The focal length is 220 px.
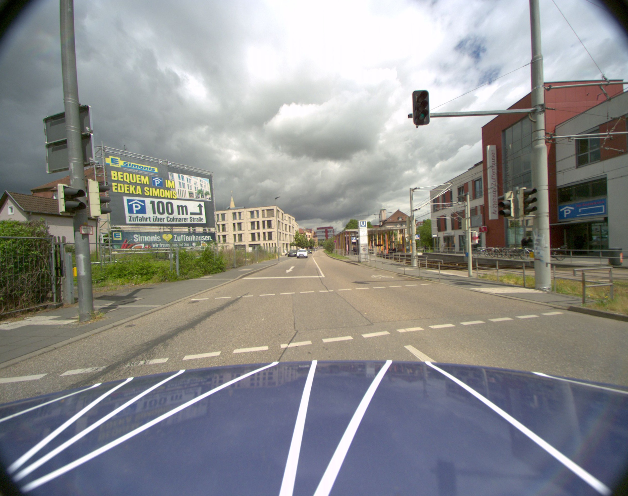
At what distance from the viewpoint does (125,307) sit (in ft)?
21.7

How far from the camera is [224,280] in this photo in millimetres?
11691

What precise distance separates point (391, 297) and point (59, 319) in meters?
9.19

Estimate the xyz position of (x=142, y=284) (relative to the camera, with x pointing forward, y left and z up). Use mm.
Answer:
(10511, 8224, -1612)

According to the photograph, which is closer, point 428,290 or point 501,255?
point 428,290

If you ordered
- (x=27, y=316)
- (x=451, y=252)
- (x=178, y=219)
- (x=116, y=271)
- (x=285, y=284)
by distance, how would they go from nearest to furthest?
(x=27, y=316) → (x=285, y=284) → (x=116, y=271) → (x=178, y=219) → (x=451, y=252)

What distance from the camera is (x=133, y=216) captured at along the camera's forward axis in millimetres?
13018

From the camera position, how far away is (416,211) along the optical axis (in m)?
16.3

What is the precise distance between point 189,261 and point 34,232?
31.1 ft

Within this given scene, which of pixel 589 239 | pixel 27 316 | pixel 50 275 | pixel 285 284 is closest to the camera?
pixel 27 316

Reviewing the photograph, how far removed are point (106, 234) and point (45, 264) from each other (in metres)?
28.0

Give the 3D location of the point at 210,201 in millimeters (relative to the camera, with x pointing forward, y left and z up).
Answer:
(16624, 7865, 3705)

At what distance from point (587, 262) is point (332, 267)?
17.8 m

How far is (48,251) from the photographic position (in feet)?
19.8

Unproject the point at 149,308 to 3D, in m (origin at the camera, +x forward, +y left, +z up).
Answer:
(6.50, 4.89, -1.71)

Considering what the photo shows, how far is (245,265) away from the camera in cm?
2069

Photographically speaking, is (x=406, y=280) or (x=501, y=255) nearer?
(x=406, y=280)

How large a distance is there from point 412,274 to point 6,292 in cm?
1528

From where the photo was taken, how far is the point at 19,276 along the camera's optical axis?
5.56m

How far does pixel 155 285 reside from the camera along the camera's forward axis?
10.5m

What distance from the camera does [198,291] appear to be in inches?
349

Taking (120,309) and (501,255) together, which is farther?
(501,255)

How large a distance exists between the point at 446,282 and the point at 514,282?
7.54 feet
